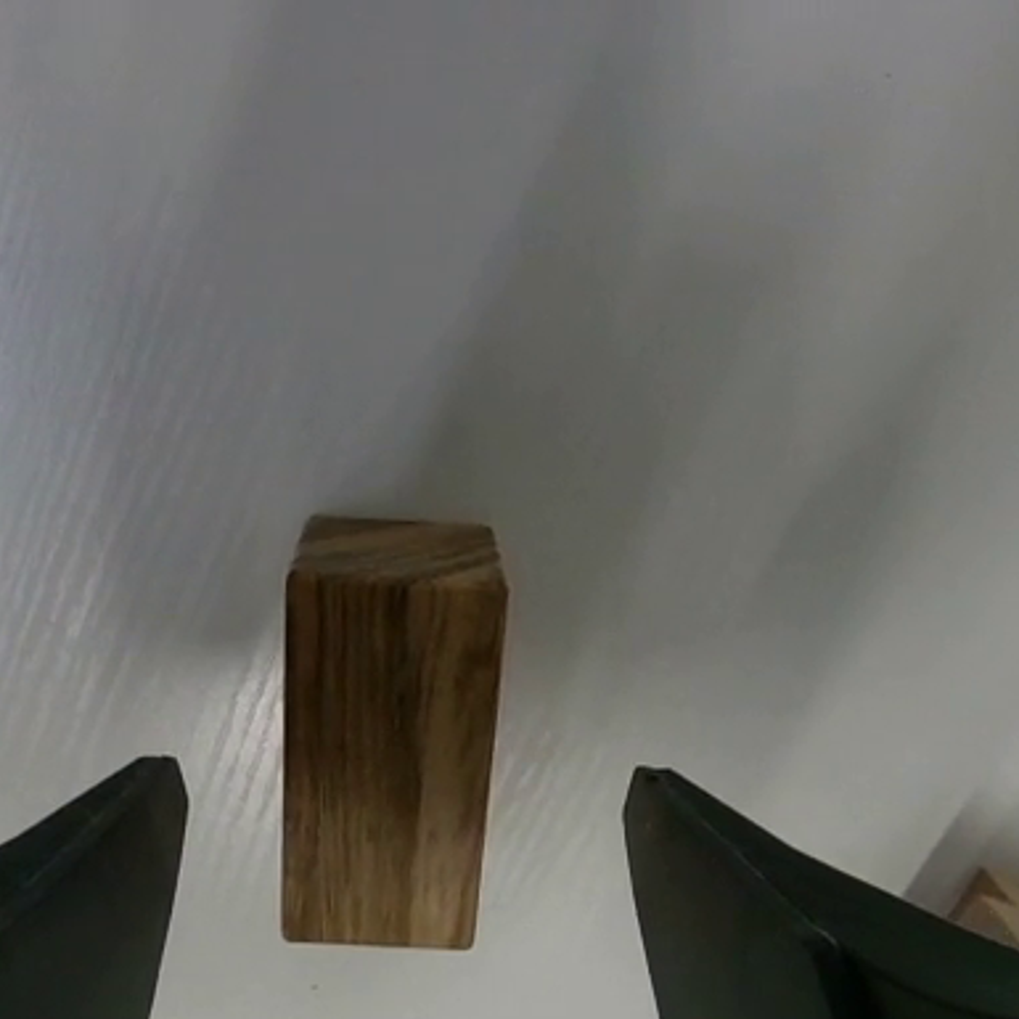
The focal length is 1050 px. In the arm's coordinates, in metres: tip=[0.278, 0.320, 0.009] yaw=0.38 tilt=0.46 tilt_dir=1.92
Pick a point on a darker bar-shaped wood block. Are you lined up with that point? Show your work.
Darker bar-shaped wood block: pixel (398, 602)
Going straight down, the gripper lands at: (394, 799)
Error right in the image: about 0.000 m
Error up in the image: about 0.030 m
Image right, in the arm's axes = (cos(yaw), sin(yaw)) = (cos(0.38), sin(0.38)) = (0.929, 0.371)
Image up, in the arm's axes = (-sin(yaw), cos(yaw)) = (-0.371, 0.929)
Move = error right * image right + error up * image up = 0.000 * (0.929, 0.371) + 0.030 * (-0.371, 0.929) = (-0.011, 0.028) m
New position = tip + move = (0.278, 0.320) + (-0.011, 0.028) = (0.267, 0.348) m
Distance to move = sqrt((-0.011)^2 + 0.028^2) = 0.030 m
Lined up (within 0.02 m)? 0.030 >= 0.02, so no
